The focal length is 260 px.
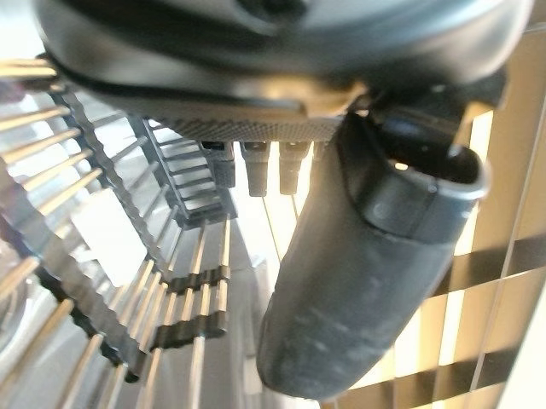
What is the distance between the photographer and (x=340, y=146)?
5.6 centimetres

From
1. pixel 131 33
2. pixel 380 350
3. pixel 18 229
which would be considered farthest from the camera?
pixel 18 229

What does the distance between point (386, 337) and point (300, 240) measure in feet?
0.103

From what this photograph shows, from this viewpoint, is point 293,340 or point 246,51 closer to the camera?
point 246,51

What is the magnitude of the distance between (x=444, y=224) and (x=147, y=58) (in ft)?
0.201

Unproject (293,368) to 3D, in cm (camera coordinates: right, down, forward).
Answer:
(0.2, 4.6, 7.7)

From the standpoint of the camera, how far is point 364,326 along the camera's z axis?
6.2 cm

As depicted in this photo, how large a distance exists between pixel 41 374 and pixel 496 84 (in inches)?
8.67

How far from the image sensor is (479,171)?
0.172 feet

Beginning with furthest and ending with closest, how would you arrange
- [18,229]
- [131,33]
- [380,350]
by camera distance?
1. [18,229]
2. [380,350]
3. [131,33]

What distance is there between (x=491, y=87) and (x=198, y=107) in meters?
0.057

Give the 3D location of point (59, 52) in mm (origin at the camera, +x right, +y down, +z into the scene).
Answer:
(-43, -31, 49)

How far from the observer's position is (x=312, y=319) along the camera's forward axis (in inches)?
2.58

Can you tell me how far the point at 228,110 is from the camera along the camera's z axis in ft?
0.185

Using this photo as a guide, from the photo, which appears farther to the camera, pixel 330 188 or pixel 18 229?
pixel 18 229

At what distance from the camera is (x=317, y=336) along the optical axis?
2.65 inches

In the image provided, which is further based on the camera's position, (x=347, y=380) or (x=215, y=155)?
(x=215, y=155)

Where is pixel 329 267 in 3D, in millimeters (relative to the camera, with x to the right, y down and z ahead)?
(10, 12, 58)

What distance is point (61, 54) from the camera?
0.049 m

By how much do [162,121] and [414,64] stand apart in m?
0.060

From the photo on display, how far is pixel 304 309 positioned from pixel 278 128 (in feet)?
0.160

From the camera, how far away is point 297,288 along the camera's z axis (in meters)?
0.067

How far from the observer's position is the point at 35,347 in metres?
0.105
